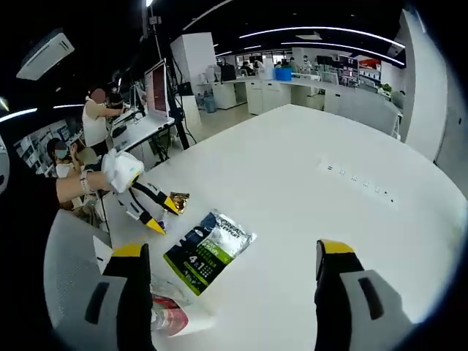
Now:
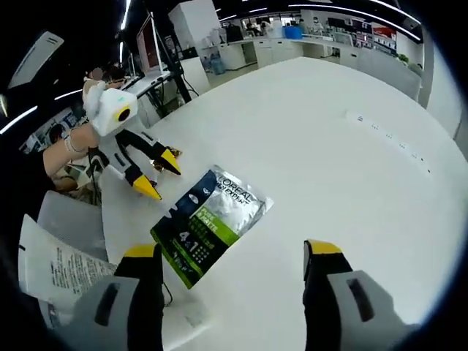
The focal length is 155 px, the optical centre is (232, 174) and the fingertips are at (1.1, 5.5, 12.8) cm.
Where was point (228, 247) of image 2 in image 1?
[226, 265]
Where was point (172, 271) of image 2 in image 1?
[183, 284]
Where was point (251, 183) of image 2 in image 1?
[241, 223]
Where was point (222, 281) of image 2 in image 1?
[223, 289]
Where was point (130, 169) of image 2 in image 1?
[143, 214]
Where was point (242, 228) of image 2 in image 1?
[235, 253]
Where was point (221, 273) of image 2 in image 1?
[222, 283]
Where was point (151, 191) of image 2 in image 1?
[159, 229]
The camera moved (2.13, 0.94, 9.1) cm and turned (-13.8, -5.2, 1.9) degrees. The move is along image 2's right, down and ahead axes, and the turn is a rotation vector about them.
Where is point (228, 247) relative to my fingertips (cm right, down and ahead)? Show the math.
In image 1: (226, 265)
Lens distortion: too large to triangulate
Estimated depth ~ 17.0 cm
Right of the camera ~ -0.5 cm
Down from the camera ~ 8.7 cm
From the fingertips = (right, down, depth) - fingertips = (-0.5, 8.7, 17.0) - (1.1, 5.5, 12.8) = (-1.6, 3.2, 4.2) cm
If I closed now, would that point be between the fingertips? no
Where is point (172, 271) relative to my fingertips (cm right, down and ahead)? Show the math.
In image 1: (183, 284)
Lens distortion: too large to triangulate
Estimated depth ~ 16.3 cm
Right of the camera ~ -8.0 cm
Down from the camera ~ 12.8 cm
From the fingertips = (right, down, depth) - fingertips = (-8.0, 12.8, 16.3) - (1.1, 5.5, 12.8) = (-9.1, 7.3, 3.5) cm
If I closed now, would that point be between the fingertips? no
